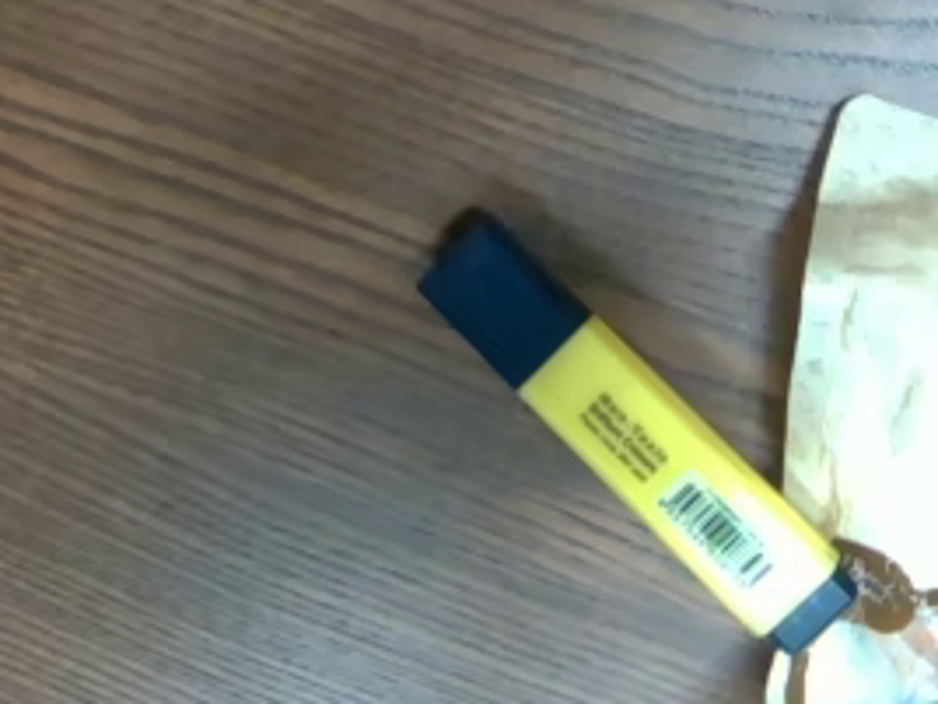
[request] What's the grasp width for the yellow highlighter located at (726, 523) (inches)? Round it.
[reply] ~1 in
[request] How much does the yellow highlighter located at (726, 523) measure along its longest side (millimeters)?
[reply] ~120 mm
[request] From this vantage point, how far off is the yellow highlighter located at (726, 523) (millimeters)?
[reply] ~255 mm
